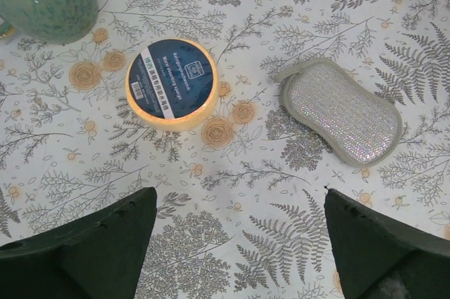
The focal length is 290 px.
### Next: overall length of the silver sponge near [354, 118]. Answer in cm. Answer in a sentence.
A ruler laid along the silver sponge near [354, 118] would read about 15.7 centimeters.

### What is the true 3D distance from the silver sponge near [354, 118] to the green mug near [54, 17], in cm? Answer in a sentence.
The distance of the silver sponge near [354, 118] from the green mug near [54, 17] is about 35.8 centimeters.

